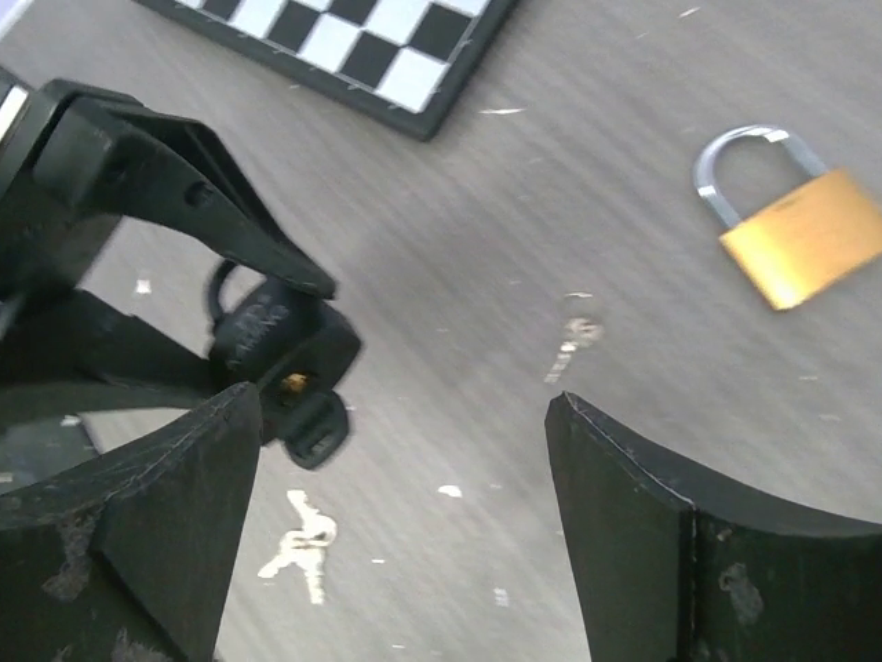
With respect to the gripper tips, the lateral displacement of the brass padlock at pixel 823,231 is 21 cm to the right.
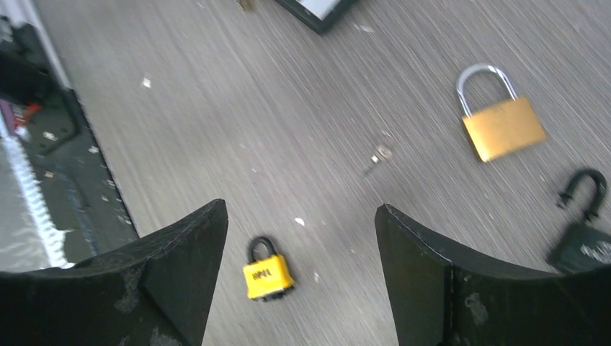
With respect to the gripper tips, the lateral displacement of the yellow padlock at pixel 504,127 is 20 cm to the right.
